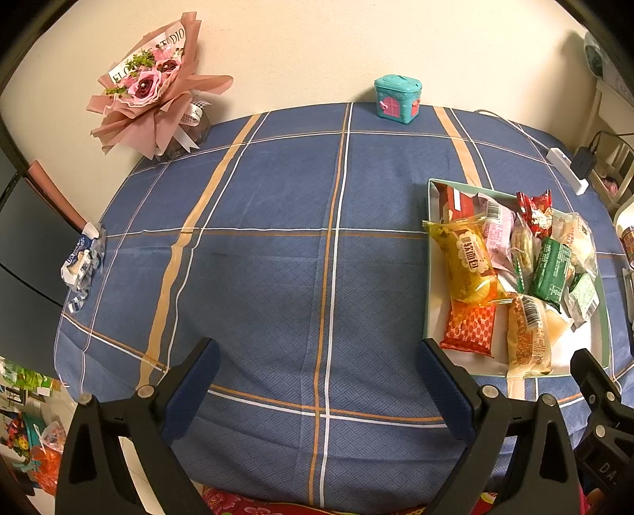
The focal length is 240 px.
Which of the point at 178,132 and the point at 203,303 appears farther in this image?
the point at 178,132

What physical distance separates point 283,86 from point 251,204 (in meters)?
0.35

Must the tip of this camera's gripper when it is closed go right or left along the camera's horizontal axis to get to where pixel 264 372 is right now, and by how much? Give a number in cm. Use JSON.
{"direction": "left", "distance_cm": 5.1}

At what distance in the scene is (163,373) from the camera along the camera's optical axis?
0.778 ft

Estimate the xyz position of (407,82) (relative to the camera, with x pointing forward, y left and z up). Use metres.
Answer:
(0.326, -0.170, 0.353)

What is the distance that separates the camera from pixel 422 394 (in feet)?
0.61

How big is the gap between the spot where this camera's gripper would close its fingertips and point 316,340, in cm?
10.7

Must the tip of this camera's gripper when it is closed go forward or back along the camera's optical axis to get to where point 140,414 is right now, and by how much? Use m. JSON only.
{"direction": "back", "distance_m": 0.080}

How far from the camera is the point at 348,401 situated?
19.7 centimetres

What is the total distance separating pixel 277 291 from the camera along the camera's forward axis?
0.873 feet

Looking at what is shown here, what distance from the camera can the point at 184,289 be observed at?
28.9 centimetres

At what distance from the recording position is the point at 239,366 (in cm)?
23.1

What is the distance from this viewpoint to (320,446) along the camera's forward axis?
7.13 inches

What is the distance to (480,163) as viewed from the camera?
0.31m

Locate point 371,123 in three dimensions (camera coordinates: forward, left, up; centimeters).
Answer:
(39.9, -10.6, 28.9)

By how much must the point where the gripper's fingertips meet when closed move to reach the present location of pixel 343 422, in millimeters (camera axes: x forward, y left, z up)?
(58, -25, -101)

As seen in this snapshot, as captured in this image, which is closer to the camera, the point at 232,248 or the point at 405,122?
the point at 232,248

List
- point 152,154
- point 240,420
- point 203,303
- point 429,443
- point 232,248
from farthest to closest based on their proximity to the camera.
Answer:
point 152,154
point 232,248
point 203,303
point 240,420
point 429,443

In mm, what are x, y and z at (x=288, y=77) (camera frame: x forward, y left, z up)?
(418, 63, 442)

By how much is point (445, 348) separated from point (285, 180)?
0.31 metres

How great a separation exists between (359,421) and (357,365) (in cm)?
5.3

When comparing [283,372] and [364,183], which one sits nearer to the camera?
[283,372]

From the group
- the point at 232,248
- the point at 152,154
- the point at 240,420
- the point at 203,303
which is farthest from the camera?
the point at 152,154

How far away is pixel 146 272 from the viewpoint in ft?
1.04

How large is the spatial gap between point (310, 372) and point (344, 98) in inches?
21.76

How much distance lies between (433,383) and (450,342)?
0.13 metres

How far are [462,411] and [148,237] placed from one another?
46.9 cm
